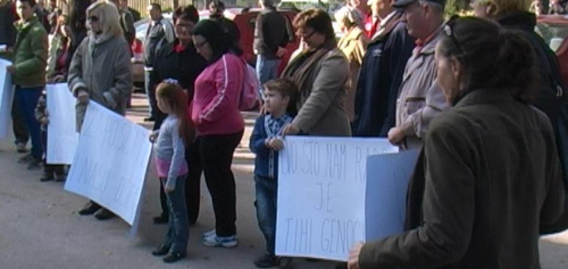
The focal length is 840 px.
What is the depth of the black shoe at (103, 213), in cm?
702.7
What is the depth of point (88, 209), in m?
7.211
